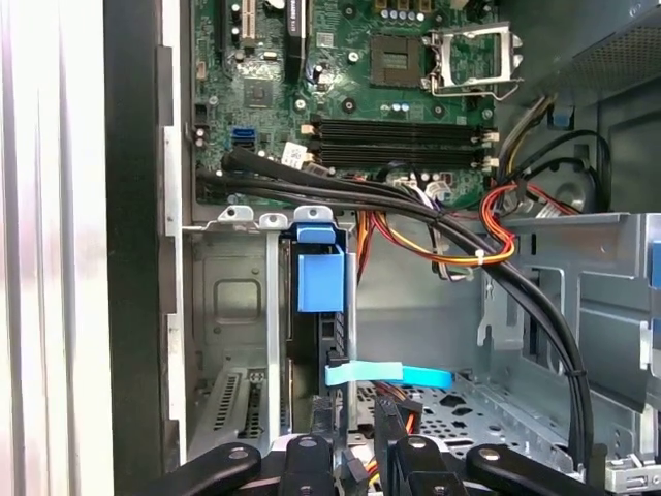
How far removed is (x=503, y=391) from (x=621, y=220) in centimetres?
17.2

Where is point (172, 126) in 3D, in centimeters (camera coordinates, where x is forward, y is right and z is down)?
(16.6, -6.5, -5.1)

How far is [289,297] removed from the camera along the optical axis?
0.620 ft

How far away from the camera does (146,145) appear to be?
0.158m

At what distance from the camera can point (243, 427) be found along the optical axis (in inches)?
9.05

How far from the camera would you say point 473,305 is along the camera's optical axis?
14.43 inches

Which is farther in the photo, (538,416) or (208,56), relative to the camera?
(208,56)

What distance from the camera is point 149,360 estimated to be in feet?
0.527

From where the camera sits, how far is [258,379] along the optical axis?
31.3 cm

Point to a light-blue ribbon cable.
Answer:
[387, 375]

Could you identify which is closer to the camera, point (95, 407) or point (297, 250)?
point (297, 250)

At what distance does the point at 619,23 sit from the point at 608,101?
155 mm

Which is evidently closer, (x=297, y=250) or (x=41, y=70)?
(x=297, y=250)

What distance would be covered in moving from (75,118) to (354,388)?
0.292m

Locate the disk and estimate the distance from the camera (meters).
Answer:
[318,311], 0.187 meters

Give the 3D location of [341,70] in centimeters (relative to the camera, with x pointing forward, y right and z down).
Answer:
(32.3, 0.8, -14.4)

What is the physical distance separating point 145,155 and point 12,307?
244mm

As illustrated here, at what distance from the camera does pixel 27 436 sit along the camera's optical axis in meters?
0.316

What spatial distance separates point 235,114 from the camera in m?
0.313
